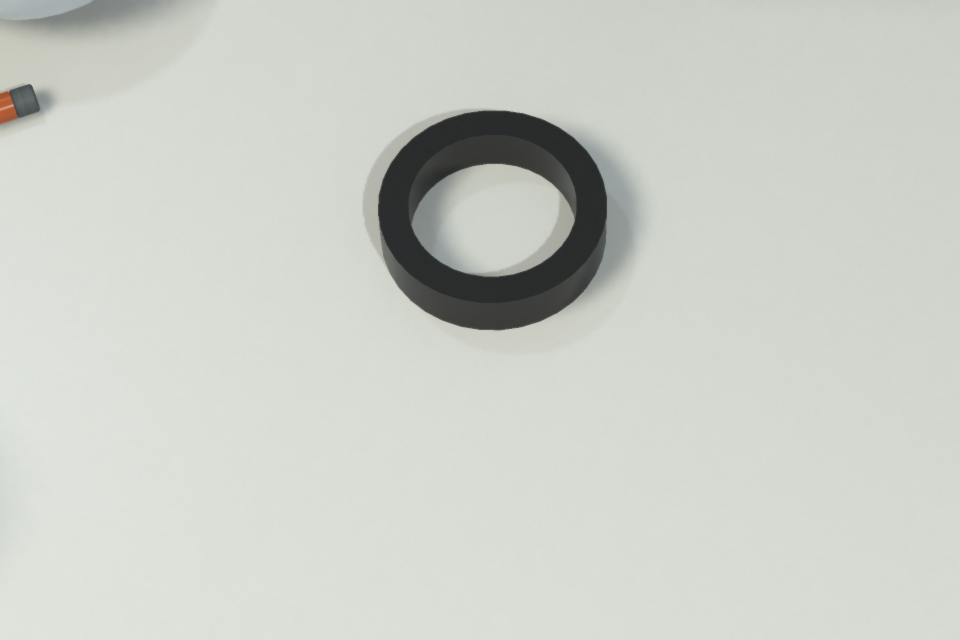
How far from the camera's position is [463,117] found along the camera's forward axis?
1.241 m

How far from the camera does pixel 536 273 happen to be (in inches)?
47.14

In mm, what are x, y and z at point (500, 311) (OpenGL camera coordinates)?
(9, 4, -1196)

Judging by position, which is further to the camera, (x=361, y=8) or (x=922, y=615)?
(x=361, y=8)

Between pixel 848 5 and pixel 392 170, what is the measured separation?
243mm

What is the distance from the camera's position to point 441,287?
1.195m

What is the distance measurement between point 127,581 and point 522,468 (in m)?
0.177

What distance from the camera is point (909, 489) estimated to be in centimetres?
116.6

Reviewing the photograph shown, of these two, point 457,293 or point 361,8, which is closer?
point 457,293

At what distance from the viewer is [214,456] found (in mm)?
1182

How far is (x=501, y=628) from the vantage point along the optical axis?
1.137 m

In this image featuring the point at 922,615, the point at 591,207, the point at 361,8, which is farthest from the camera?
the point at 361,8

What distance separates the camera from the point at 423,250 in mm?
1205

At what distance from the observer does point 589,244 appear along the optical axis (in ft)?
3.951

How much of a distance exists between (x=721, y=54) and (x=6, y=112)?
1.111 feet

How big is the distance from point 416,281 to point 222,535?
0.467 ft

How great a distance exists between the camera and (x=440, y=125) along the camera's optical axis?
1239mm

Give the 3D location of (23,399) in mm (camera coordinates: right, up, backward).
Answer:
(-203, -35, -1198)

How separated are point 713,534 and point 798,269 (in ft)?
0.458

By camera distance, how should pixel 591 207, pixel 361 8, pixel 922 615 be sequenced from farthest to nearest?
pixel 361 8 > pixel 591 207 > pixel 922 615

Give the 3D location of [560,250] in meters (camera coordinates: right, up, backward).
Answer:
(0.036, 0.031, -1.203)

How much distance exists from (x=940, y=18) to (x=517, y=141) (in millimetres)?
220
